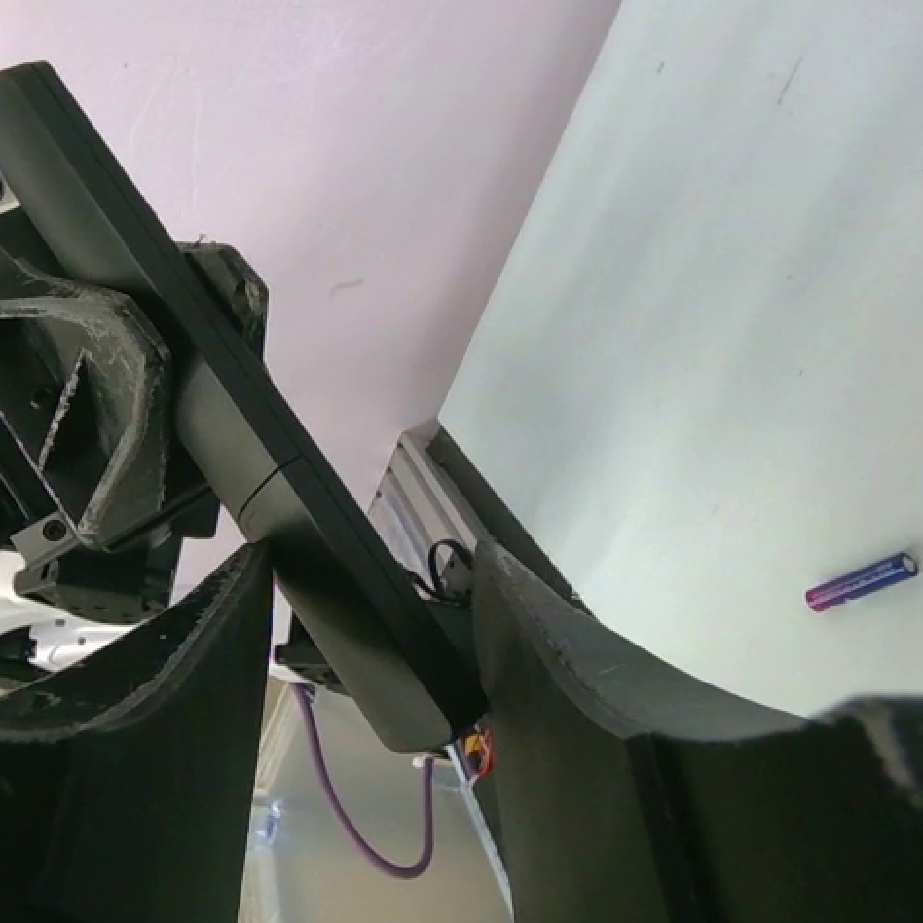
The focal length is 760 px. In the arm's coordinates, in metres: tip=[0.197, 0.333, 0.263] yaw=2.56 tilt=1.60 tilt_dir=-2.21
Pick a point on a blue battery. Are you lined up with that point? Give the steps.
Blue battery: pixel (892, 569)
Where the gripper would land if lowered straight down: (374, 557)
Offset right in the picture ≈ -0.020 m (as if seen from straight overhead; perspective puts the point's pixel right of the landing spot)
Offset up in the picture ≈ 0.080 m
Picture right, in the arm's axes = (cos(yaw), sin(yaw)) = (cos(2.56), sin(2.56)) = (-0.836, 0.549)
Picture up, in the arm's axes = (-sin(yaw), cos(yaw)) = (-0.549, -0.836)
Move = offset right × picture right + offset up × picture up = -0.020 × (-0.836, 0.549) + 0.080 × (-0.549, -0.836) = (-0.027, -0.078) m
Target = tip + move = (0.197, 0.333) + (-0.027, -0.078) = (0.170, 0.255) m
Distance to move = √((-0.027)² + (-0.078)²) = 0.083 m
Lined up (within 0.02 m)? 0.083 ≥ 0.02, so no
